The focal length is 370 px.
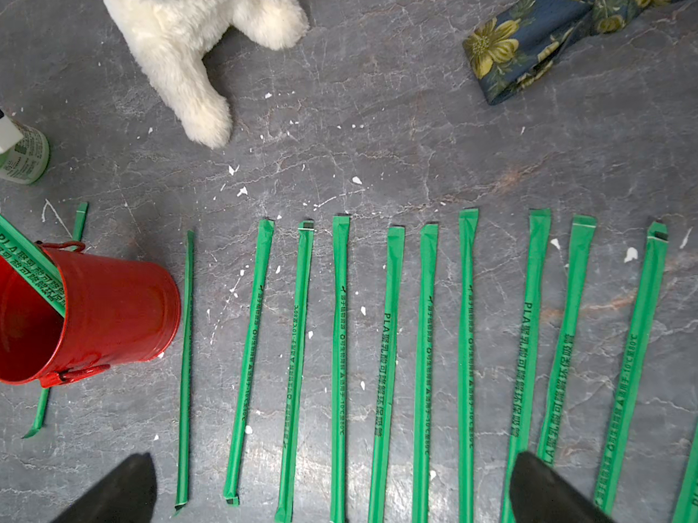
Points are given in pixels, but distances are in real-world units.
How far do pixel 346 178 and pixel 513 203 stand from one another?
0.447 feet

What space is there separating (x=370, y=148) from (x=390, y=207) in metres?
0.05

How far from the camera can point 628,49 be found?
279 mm

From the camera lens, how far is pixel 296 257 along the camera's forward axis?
1.073 feet

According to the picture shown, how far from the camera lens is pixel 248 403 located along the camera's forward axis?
323mm

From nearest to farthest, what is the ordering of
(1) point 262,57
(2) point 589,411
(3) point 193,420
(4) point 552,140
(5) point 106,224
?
(2) point 589,411 < (4) point 552,140 < (3) point 193,420 < (1) point 262,57 < (5) point 106,224

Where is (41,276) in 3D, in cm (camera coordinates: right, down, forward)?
(-21.7, 1.0, 25.3)

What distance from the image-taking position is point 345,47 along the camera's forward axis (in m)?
0.34

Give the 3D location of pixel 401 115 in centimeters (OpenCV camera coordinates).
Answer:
(4.4, -11.6, 31.7)

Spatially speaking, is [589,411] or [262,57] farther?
[262,57]

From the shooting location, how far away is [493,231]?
0.29m

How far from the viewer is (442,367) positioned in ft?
0.94

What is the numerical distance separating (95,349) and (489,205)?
31.6cm

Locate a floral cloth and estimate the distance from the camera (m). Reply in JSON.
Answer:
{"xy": [571, 11], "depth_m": 0.262}

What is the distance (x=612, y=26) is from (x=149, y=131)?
412mm

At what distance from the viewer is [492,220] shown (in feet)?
0.95

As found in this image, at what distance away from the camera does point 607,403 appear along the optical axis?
0.852ft

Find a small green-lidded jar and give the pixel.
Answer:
[12,157]

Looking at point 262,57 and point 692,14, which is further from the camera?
point 262,57
